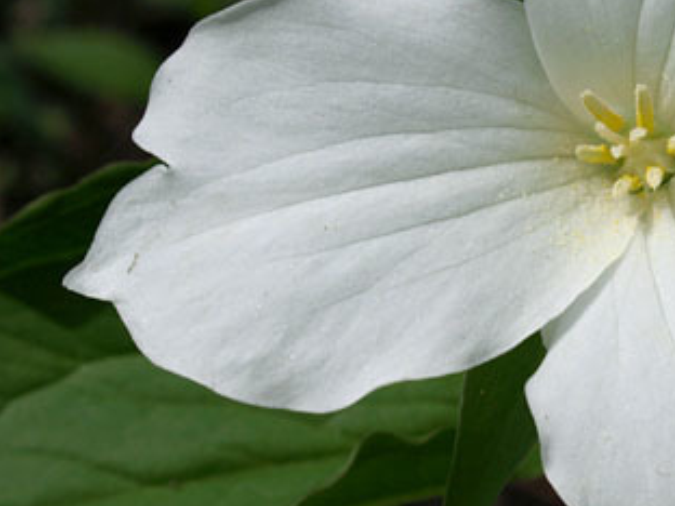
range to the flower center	0.207 m
